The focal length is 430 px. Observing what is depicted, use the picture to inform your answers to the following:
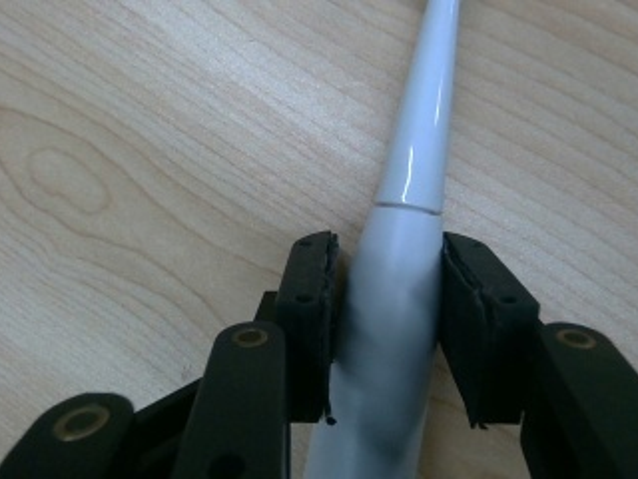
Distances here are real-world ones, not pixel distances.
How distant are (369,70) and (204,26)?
4.5cm

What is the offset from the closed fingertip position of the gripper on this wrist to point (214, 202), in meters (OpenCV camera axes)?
(-0.044, -0.016, 0.004)

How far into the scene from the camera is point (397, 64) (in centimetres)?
11.1

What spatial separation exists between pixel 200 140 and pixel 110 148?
0.079 ft

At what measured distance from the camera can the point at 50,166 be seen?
0.393ft

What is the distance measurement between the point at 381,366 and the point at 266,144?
0.210 feet

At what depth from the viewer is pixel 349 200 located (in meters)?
0.112

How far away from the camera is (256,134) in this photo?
0.115 m

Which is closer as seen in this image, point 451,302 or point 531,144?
point 451,302

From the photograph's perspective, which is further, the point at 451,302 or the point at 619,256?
the point at 619,256

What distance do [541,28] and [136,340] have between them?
0.133 metres

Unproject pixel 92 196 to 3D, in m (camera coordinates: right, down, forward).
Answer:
(-0.060, -0.011, 0.119)

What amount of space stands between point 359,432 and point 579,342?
4.2cm

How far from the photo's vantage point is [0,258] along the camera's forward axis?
4.75 inches

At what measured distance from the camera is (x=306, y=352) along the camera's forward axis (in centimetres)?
7.2

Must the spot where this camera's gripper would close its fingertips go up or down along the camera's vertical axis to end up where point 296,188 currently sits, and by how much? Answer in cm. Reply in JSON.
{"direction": "up", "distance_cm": 2.0}

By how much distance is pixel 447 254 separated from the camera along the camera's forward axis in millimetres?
86

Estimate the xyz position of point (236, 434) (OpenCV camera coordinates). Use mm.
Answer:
(-10, 23, 52)

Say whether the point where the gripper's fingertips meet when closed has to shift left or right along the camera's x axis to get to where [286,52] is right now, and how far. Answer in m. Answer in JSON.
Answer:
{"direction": "left", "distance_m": 0.025}

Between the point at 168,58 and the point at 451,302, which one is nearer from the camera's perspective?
the point at 451,302

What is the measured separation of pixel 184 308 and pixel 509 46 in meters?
0.108

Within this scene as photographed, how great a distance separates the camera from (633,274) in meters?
0.105

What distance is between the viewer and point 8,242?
12.0 cm

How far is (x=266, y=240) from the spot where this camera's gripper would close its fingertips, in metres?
0.031

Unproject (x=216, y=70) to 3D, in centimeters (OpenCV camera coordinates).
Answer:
(-2.7, -4.4, 11.6)
